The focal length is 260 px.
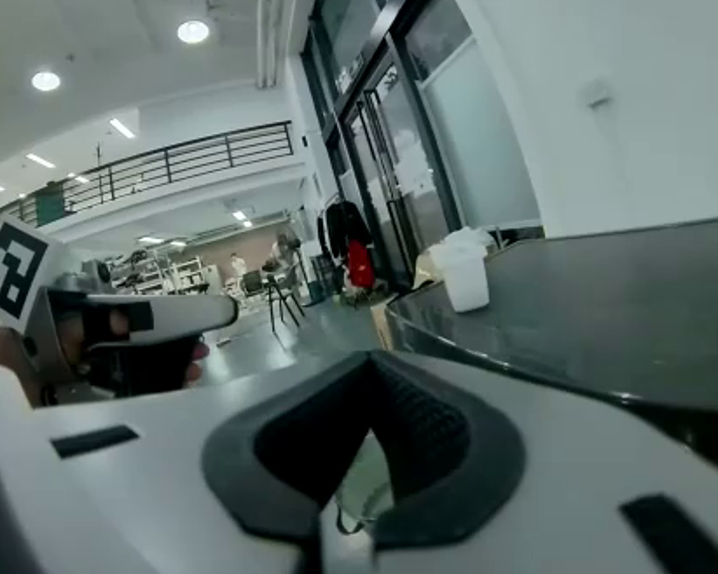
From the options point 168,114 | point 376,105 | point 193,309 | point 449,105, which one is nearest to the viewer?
point 193,309

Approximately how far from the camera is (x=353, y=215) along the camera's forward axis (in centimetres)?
327.9

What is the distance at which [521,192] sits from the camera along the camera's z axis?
1297 millimetres

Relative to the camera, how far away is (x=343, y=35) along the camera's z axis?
230.8 centimetres

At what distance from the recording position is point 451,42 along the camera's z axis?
3.866 feet

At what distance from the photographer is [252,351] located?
9.784ft

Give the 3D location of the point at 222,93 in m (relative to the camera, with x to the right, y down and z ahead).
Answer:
(-2.917, -3.826, 4.166)

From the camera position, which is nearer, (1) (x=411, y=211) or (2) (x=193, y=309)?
(2) (x=193, y=309)

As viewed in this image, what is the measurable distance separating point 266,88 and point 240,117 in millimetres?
900

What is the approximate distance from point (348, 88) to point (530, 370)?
3.100 meters

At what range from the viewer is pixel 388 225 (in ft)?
9.795

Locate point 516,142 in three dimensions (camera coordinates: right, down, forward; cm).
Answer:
(87.7, -76.1, 116.7)

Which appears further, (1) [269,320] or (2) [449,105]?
(1) [269,320]

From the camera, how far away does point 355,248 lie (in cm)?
319.6

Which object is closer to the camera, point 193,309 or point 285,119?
point 193,309

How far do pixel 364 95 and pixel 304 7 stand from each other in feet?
7.044

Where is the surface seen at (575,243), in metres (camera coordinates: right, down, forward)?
(0.477, -0.073, 0.479)

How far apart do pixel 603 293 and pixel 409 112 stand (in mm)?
2138

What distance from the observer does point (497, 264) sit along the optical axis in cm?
56.2

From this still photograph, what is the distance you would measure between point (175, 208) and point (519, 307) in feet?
17.799

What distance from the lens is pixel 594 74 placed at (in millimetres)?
487

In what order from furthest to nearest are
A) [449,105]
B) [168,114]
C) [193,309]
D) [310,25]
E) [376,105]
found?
[168,114], [310,25], [376,105], [449,105], [193,309]

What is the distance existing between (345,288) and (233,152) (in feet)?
11.644
